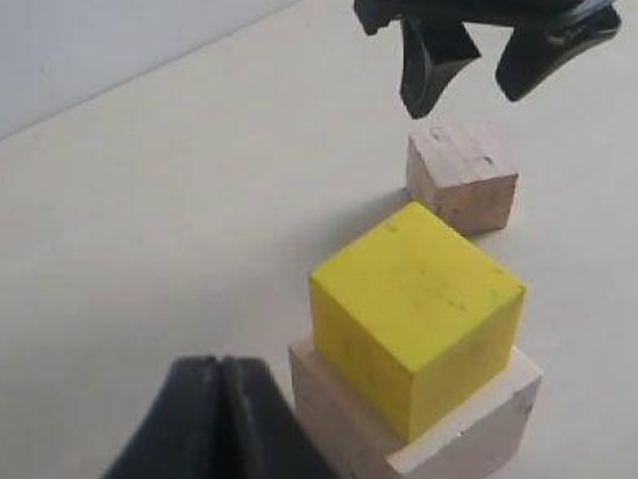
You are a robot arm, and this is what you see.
If the image is revealed gradually from the bottom up, which of the yellow cube at (415, 312) or the small cube at (460, 169) appears last? Answer in JSON.
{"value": "the small cube"}
In a camera coordinate system whose z axis points into the scene, would the small cube at (460, 169) sit at a higher z than the yellow cube at (415, 312)? Answer in JSON.
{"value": "yes"}
Would you be wrong to say the yellow cube at (415, 312) is in neither the centre nor the left of the picture? Answer in JSON.
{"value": "no"}
In standard image coordinates, where y grows downward, which of the yellow cube at (415, 312) or the small cube at (460, 169) has the larger y value? Answer in JSON.
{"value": "the yellow cube"}
To move the small cube at (460, 169) farther from the frame's centre, would a right or left pan of the camera help? Answer in JSON.
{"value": "left"}
Going by the picture, should the yellow cube at (415, 312) be shifted left or right to make it more off-centre? Answer in JSON.
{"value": "right"}
